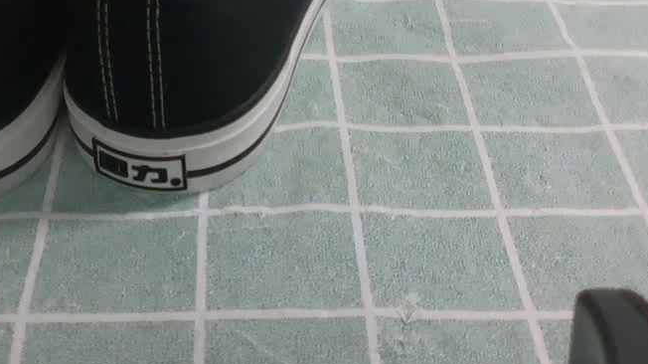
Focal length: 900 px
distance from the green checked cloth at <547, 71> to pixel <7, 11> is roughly 20.4 cm
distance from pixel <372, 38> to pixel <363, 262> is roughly 11.5 cm
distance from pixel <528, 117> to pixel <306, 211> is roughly 9.6 cm
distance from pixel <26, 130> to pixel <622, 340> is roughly 21.6 cm
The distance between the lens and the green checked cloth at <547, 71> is 35.1 cm.
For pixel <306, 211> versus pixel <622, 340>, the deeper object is pixel <306, 211>.
